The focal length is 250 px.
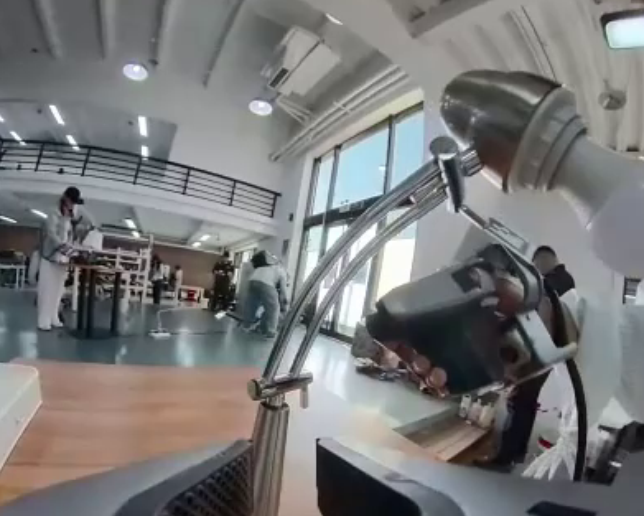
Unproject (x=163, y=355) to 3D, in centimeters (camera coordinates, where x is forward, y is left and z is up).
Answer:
(198.1, 153.7, -89.2)

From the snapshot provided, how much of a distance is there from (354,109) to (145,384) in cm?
586.6

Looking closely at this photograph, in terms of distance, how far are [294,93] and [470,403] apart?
6.651 m

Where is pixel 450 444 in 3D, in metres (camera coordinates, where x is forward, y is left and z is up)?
(1.444, -1.024, -1.314)

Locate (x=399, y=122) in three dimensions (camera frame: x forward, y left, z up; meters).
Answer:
(4.847, -1.540, 2.697)

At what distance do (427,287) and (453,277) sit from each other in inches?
0.93

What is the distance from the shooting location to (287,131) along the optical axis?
7.255 metres

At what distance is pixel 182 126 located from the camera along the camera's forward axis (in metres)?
5.678

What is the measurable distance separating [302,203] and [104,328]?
531.8cm

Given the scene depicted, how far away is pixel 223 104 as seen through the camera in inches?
241.26

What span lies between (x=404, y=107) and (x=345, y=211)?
2.362 meters

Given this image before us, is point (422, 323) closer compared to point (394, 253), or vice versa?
point (422, 323)

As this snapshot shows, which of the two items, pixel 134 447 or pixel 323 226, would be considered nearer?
pixel 134 447

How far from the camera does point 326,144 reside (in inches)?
240.23

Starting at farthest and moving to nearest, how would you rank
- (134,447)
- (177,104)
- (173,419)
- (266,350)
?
(177,104)
(266,350)
(173,419)
(134,447)

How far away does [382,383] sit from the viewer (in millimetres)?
2521

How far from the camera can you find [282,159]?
724.4cm

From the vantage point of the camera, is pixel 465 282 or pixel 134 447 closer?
pixel 465 282

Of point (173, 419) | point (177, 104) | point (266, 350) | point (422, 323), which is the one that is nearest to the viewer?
point (422, 323)

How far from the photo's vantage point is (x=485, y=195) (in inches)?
113.83

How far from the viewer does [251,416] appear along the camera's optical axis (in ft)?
1.636

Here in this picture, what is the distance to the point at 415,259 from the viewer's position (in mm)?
3463

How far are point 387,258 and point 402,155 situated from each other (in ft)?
6.287
